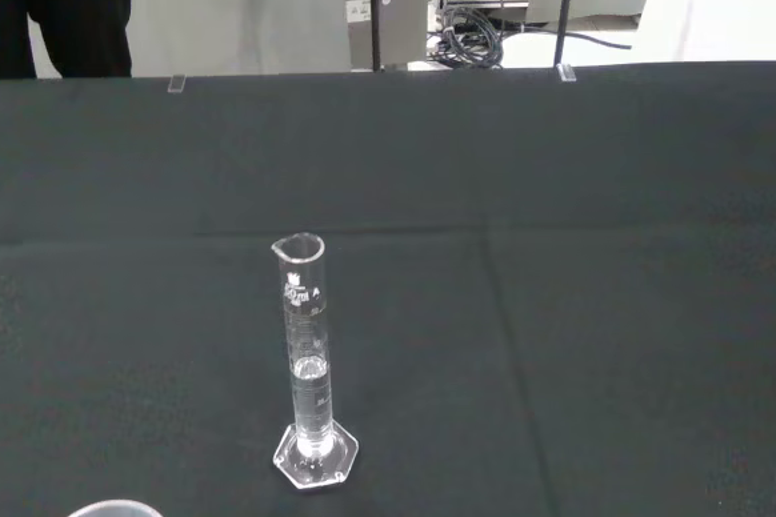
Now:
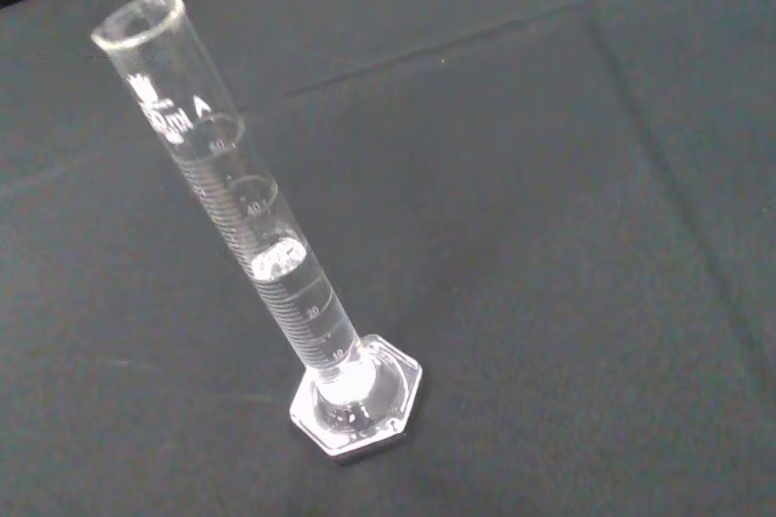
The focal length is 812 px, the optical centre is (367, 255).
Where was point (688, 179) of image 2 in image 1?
[526, 363]
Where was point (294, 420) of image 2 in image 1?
[275, 462]
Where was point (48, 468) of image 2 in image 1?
[96, 464]
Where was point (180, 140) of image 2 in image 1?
[299, 304]
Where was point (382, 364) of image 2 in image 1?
[335, 438]
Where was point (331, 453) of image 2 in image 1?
[298, 487]
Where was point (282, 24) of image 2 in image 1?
[271, 173]
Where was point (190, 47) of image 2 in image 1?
[321, 265]
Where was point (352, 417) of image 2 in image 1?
[312, 467]
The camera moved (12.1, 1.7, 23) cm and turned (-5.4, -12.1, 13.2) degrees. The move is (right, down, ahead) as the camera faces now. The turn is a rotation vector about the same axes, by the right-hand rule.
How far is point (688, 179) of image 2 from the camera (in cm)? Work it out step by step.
In image 1: (526, 363)
Lens distortion: small
Without the rotation = (526, 363) rotated by (5.4, 12.1, -13.2) degrees = (725, 229)
Shift in y = 229 - 179 = 50 px
Pixels from centre = 229 - 255 = -26 px
Depth = (focal length · move down - pixels from centre · move ahead) / shift = (812 · 1.7 - (-26) · 23) / 50 = (1380.4 - (-598)) / 50 = 1978.4 / 50 = 39.6 cm
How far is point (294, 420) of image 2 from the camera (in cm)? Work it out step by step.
In image 1: (275, 462)
Lens distortion: small
Without the rotation = (275, 462) rotated by (5.4, 12.1, -13.2) degrees = (486, 379)
Shift in x = 486 - 294 = 192 px
Pixels from centre = 486 - 367 = 119 px
Depth = (focal length · move right - pixels from centre · move ahead) / shift = (812 · 12.1 - 119 · 23) / 192 = (9825.2 - 2737) / 192 = 7088.2 / 192 = 36.9 cm
